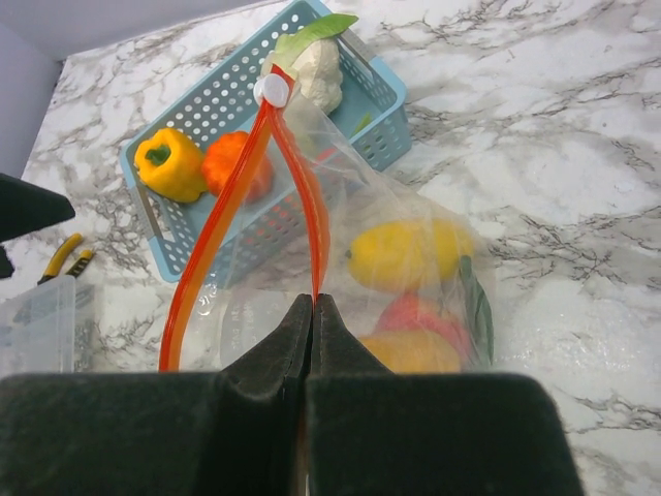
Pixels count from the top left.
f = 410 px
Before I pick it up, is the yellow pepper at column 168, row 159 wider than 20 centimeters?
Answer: no
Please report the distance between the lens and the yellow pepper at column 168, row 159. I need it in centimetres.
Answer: 45.6
